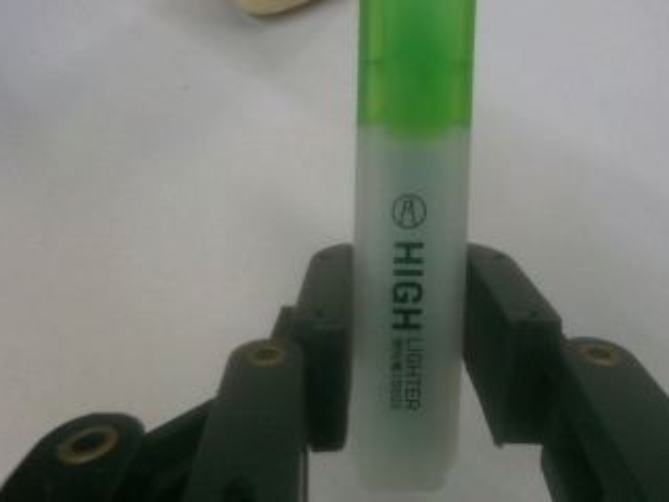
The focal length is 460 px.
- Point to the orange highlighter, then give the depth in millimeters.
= Not in view
